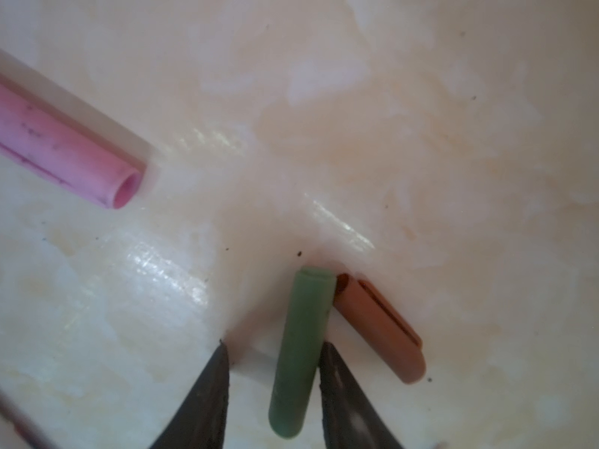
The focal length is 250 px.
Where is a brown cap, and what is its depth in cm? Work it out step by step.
Location: (380, 330)
Edge pixels: (338, 279), (424, 373)
Apparent size = √((424 - 338)² + (373 - 279)²) = 127 px
Physical size ≈ 4.2 cm
Distance = focal length × physical size / apparent size = 250 × 4.2 / 127 = 8.3 cm
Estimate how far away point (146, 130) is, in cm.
7.6
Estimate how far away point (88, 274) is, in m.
0.089
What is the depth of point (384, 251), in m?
0.086
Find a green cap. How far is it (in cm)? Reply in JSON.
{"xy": [299, 350], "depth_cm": 8.2}
